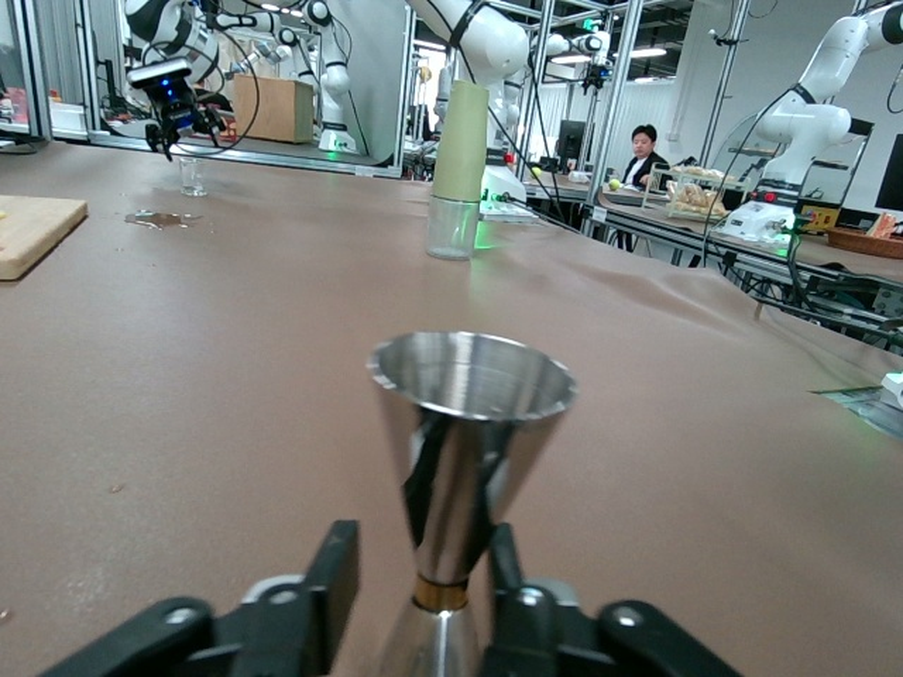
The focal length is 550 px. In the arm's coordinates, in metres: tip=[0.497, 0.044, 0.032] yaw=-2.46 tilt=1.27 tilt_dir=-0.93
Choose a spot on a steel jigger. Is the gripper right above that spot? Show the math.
Steel jigger: at (471, 422)
Where the gripper would land: (422, 551)
Gap right in the image ~ 0.006 m
Gap up in the image ~ -0.039 m (as if seen from straight overhead; perspective puts the point's pixel above the landing spot)
Image right, in the arm's axes = (cos(yaw), sin(yaw)) = (cos(-2.46), sin(-2.46)) = (-0.777, -0.630)
Image up, in the arm's axes = (-sin(yaw), cos(yaw)) = (0.630, -0.777)
Move = gap right * image right + gap up * image up = 0.006 * (-0.777, -0.630) + (-0.039) * (0.630, -0.777) = (-0.029, 0.027) m
New position = tip + move = (0.497, 0.044) + (-0.029, 0.027) = (0.468, 0.071) m
Length of the move = sqrt((-0.029)**2 + 0.027**2) = 0.040 m
Lined up (within 0.02 m)? 0.040 >= 0.02, so no
